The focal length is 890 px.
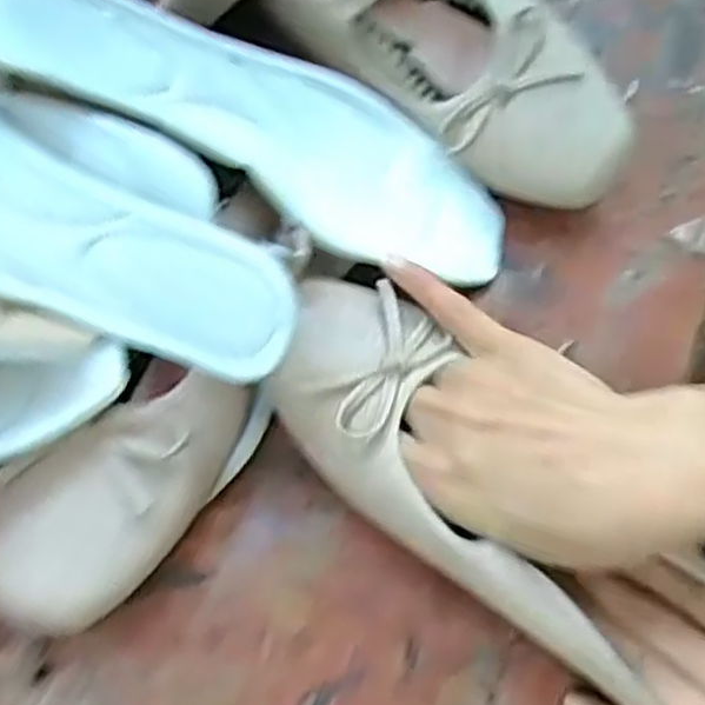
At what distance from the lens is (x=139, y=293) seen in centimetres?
32.7

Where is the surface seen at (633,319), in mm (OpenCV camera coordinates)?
(129, -15, 411)

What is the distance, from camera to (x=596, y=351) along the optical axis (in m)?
0.407

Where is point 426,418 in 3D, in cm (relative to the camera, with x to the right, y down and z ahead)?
(2.8, 2.5, 34.1)

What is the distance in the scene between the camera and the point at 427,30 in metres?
0.447

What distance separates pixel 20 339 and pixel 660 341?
27.2 centimetres

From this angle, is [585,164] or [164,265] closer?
[164,265]

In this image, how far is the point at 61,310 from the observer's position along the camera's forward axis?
329 millimetres

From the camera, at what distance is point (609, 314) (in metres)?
0.412

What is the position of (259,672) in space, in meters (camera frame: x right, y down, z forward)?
(-0.037, 0.127, 0.352)

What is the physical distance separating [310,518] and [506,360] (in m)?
0.104

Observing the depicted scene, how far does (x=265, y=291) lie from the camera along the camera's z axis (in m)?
0.318

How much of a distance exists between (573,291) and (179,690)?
244 millimetres

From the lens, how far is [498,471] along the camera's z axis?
12.56 inches

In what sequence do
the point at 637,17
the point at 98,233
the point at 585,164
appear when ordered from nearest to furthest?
the point at 98,233
the point at 585,164
the point at 637,17

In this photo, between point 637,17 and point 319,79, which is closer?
point 319,79

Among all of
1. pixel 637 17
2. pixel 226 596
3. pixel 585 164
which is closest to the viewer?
pixel 226 596

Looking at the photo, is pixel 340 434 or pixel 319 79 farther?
pixel 319 79

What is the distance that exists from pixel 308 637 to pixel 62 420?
0.130 m

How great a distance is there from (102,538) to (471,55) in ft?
0.941

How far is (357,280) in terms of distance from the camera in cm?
38.2

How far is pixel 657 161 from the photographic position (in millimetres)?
439

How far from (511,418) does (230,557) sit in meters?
0.129
